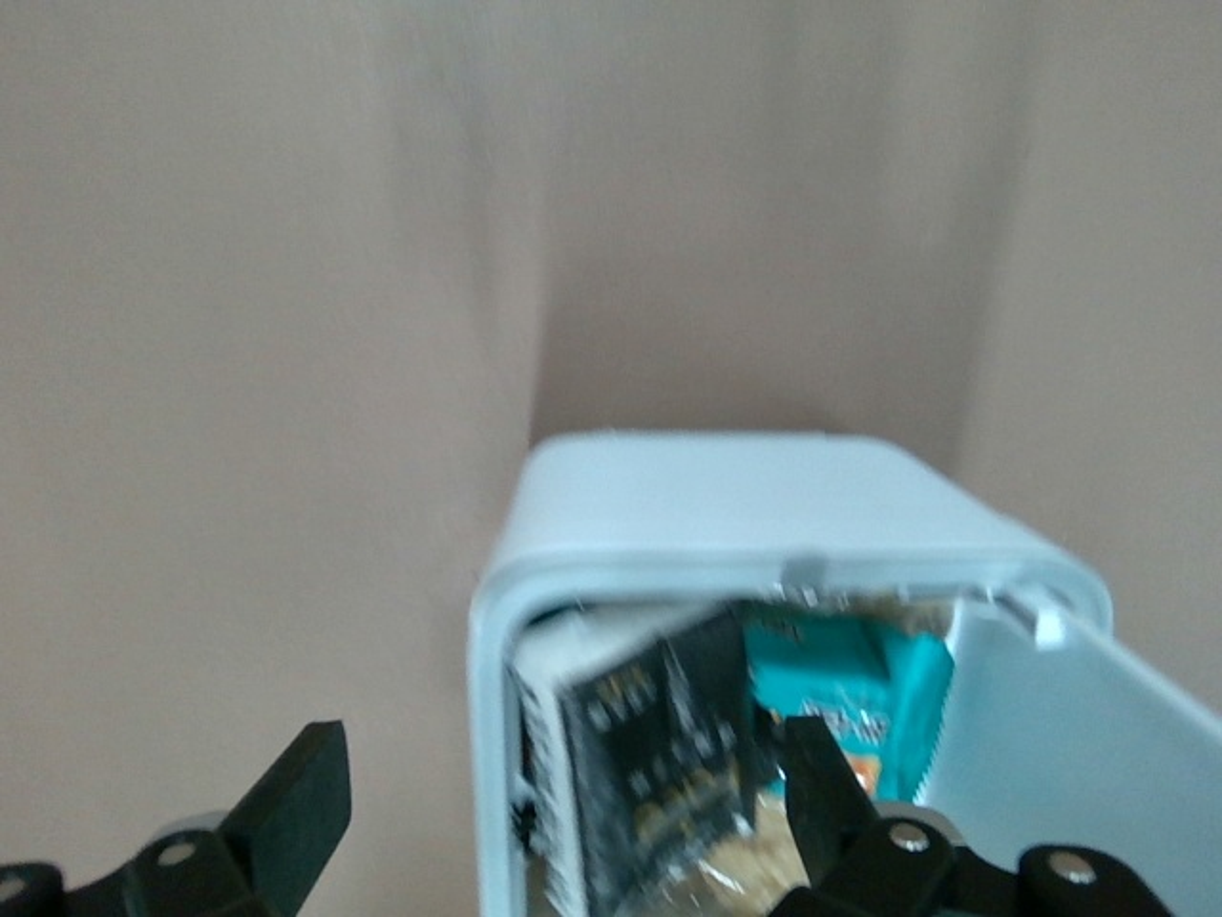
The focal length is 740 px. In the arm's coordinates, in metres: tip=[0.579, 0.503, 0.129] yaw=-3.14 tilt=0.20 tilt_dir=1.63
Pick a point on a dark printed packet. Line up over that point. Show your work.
Dark printed packet: at (650, 765)
Spot straight below the gripper: (567, 730)
Error right in the picture ≈ 0.018 m
Error up in the picture ≈ -0.009 m
Picture right, in the arm's axes = (cos(yaw), sin(yaw)) = (cos(-3.14), sin(-3.14)) = (-1.000, -0.002)
Picture up, in the arm's axes = (-sin(yaw), cos(yaw)) = (0.002, -1.000)
Move = error right · picture right + error up · picture up = 0.018 · (-1.000, -0.002) + (-0.009) · (0.002, -1.000) = (-0.018, 0.009) m
Target = tip + move = (0.579, 0.503) + (-0.018, 0.009) = (0.561, 0.512) m
Distance to move = √((-0.018)² + 0.009²) = 0.02012 m
Lined up before moving (within 0.02 m)? 0.02012 ≥ 0.02, so no
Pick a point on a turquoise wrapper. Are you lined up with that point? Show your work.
Turquoise wrapper: at (850, 698)
Spot straight below the gripper: (567, 730)
Error right in the picture ≈ 0.071 m
Error up in the picture ≈ -0.008 m (as if seen from straight overhead; perspective puts the point's pixel above the landing spot)
Picture right, in the arm's axes = (cos(yaw), sin(yaw)) = (cos(-3.14), sin(-3.14)) = (-1.000, -0.002)
Picture up, in the arm's axes = (-sin(yaw), cos(yaw)) = (0.002, -1.000)
Move = error right · picture right + error up · picture up = 0.071 · (-1.000, -0.002) + (-0.008) · (0.002, -1.000) = (-0.071, 0.008) m
Target = tip + move = (0.579, 0.503) + (-0.071, 0.008) = (0.508, 0.511) m
Distance to move = √((-0.071)² + 0.008²) = 0.071 m
Lined up (within 0.02 m)? 0.071 ≥ 0.02, so no
